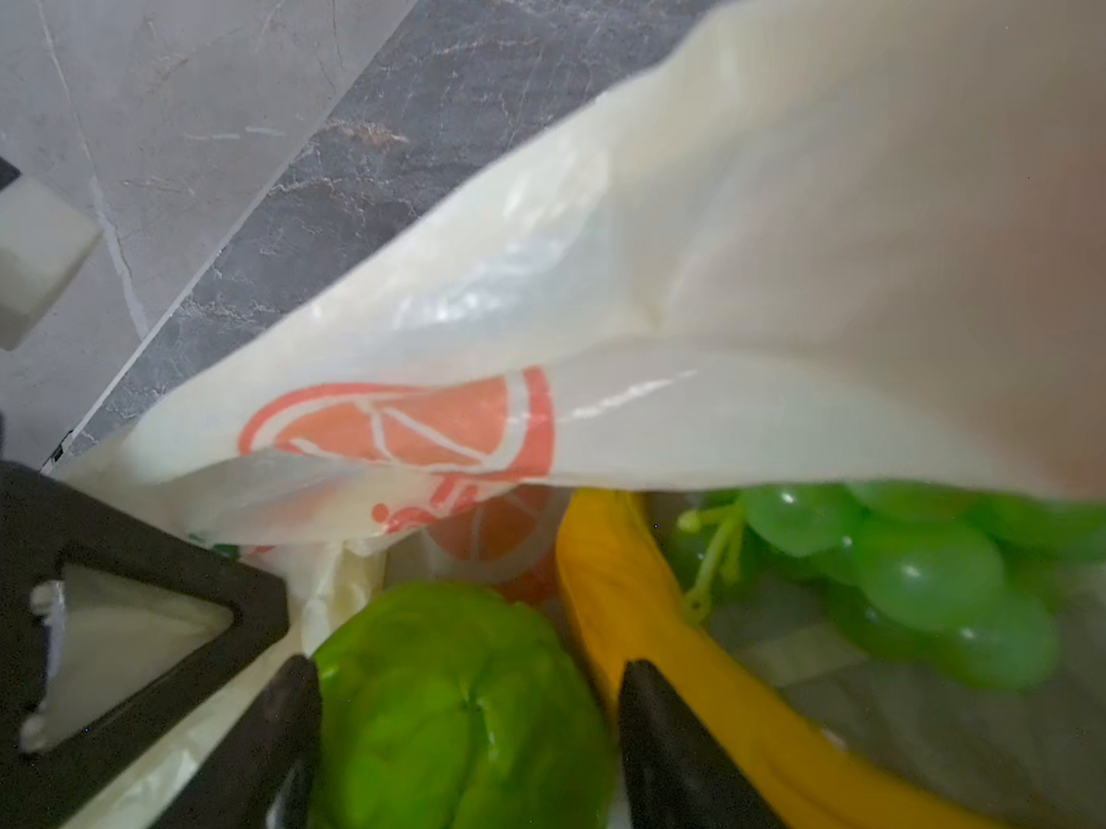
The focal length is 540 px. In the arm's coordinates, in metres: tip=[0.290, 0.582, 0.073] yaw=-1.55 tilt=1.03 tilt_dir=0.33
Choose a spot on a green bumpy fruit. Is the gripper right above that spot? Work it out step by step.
Green bumpy fruit: at (465, 745)
Going straight down, the gripper lands at: (467, 680)
Error right in the image ≈ 0.004 m
Error up in the image ≈ -0.008 m
Image right, in the arm's axes = (cos(yaw), sin(yaw)) = (cos(-1.55), sin(-1.55)) = (0.021, -1.000)
Image up, in the arm's axes = (-sin(yaw), cos(yaw)) = (1.000, 0.021)
Move = error right × image right + error up × image up = 0.004 × (0.021, -1.000) + (-0.008) × (1.000, 0.021) = (-0.008, -0.004) m
New position = tip + move = (0.290, 0.582) + (-0.008, -0.004) = (0.282, 0.578) m
Distance to move = √((-0.008)² + (-0.004)²) = 0.009 m
Lined up (within 0.02 m)? 0.009 < 0.02, so yes
